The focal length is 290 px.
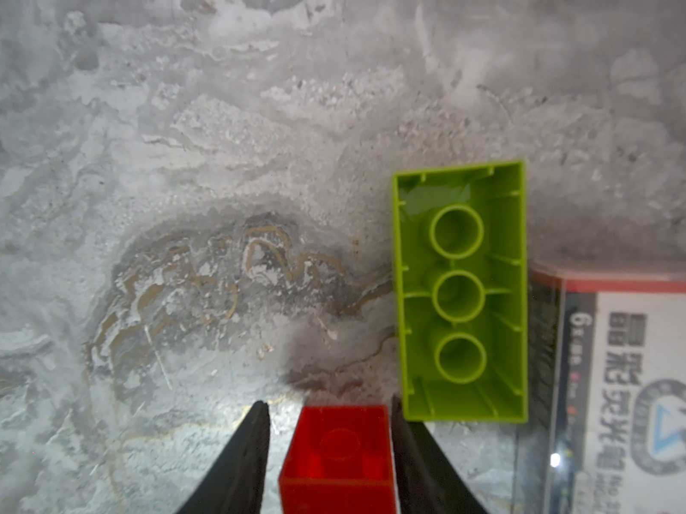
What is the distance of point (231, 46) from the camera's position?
0.097 meters

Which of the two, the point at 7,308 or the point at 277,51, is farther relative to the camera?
the point at 7,308

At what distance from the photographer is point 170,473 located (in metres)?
0.119

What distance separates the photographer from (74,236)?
0.111m

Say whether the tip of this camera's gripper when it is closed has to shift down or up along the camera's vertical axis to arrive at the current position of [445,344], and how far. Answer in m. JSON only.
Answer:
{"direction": "up", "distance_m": 0.024}

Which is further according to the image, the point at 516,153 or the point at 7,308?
the point at 7,308

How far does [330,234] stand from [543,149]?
72 mm

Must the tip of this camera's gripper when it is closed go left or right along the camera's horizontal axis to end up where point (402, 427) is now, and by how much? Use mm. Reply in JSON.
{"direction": "right", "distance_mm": 23}

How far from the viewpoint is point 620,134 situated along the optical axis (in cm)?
9.0

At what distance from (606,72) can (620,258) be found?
5.2cm

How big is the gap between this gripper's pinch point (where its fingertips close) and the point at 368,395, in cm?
1.9

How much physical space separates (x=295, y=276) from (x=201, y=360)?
0.050m

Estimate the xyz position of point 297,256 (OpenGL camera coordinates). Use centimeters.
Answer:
(-1.7, 0.0, -10.3)

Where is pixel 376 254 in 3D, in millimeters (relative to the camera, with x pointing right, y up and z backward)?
(11, 1, -101)

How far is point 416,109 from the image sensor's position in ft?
0.308

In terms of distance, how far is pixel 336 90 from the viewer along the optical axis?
0.313ft

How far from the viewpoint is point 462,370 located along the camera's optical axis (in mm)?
80

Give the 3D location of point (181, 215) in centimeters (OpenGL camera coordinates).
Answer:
(-6.1, 1.5, -10.5)

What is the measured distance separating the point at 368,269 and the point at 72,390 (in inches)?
5.36

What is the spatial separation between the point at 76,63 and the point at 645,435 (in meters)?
0.215

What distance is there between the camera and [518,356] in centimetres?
7.7

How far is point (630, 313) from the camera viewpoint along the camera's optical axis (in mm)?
80

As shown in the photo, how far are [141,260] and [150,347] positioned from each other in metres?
0.033

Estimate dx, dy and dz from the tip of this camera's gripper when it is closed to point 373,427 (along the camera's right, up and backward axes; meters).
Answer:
(0.016, -0.005, -0.003)
